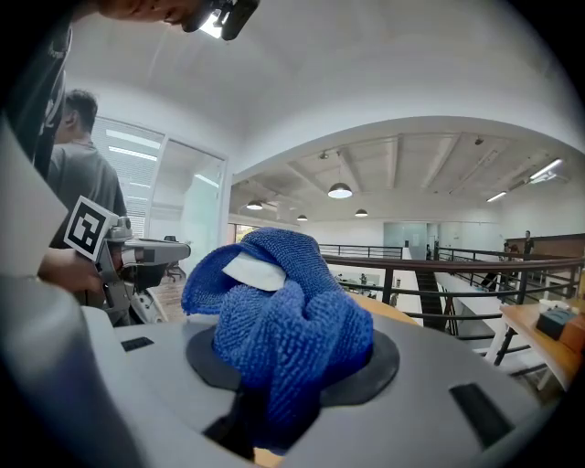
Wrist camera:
Quick one: the spot at (270, 132) or the spot at (323, 114), which is farther out from the camera?
the spot at (270, 132)
Compared with the spot at (242, 142), is the spot at (324, 164) farther from the camera?
yes
Between the spot at (376, 168) and the spot at (323, 114), how far is it?
roughly 13.0 feet
What's the depth of the spot at (365, 160) in this frame?
roughly 12.3 feet
The spot at (376, 168) is how far from the camera?
roughly 13.4 feet
how far is it the spot at (270, 132) to the spot at (335, 170)
roughly 10.9 feet
What's the depth to the spot at (335, 170)?
roughly 14.4 feet
